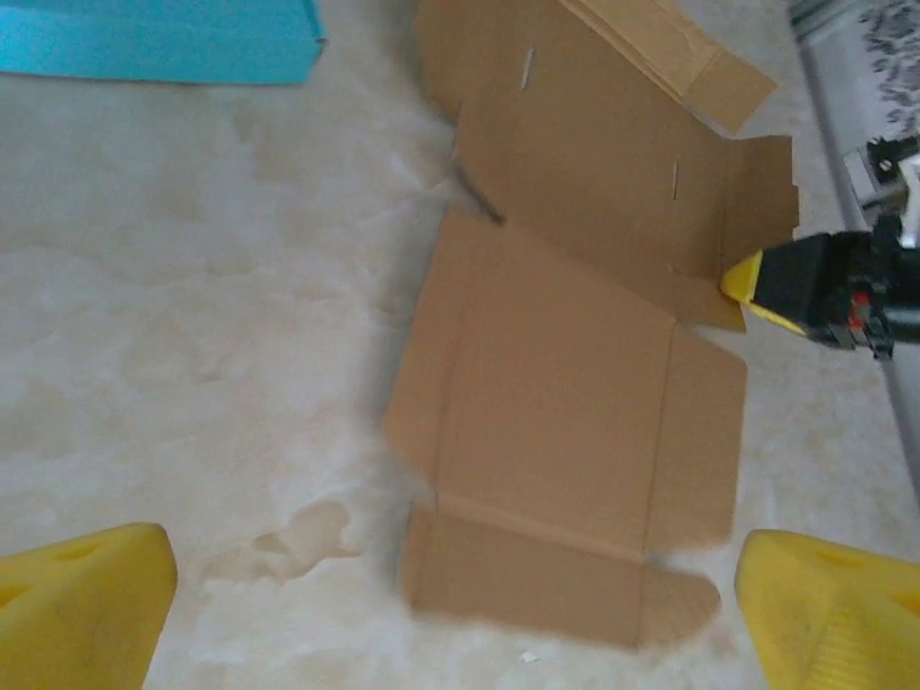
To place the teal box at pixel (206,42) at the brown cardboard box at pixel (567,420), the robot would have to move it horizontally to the right in the image.
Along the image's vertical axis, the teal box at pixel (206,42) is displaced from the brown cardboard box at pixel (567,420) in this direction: up.
